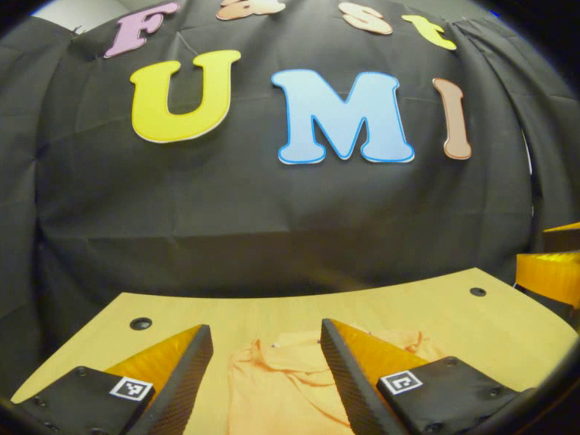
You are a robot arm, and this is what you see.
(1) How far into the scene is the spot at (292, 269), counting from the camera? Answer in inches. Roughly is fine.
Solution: The spot at (292, 269) sits about 24 inches away.
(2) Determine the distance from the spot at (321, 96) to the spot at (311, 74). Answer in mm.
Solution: Approximately 83 millimeters.
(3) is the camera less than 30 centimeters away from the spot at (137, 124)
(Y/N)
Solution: N
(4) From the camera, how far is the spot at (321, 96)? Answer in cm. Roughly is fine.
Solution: About 55 centimeters from the camera.
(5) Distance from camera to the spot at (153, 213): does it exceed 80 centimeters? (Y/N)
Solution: N
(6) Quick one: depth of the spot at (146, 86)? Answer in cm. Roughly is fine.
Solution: Somewhere near 51 centimeters.
